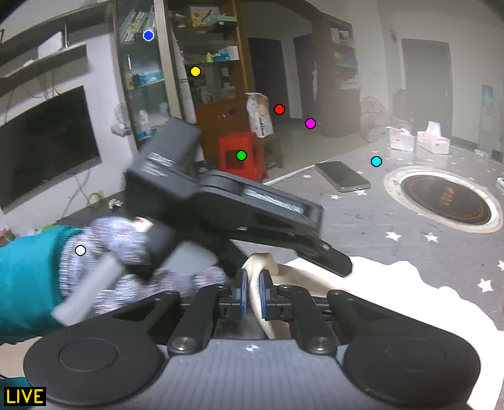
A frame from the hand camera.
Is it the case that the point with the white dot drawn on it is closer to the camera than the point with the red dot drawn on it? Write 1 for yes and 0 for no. 1
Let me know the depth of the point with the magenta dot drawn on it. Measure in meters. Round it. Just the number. 4.4
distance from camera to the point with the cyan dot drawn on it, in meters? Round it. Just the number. 0.6
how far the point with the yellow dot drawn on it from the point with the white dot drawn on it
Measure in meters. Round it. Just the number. 2.3
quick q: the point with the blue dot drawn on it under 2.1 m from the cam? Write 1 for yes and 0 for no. 1
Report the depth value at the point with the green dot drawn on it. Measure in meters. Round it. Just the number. 2.0
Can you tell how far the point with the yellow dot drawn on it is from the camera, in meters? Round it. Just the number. 1.9
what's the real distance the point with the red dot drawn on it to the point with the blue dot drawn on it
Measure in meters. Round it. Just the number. 4.0
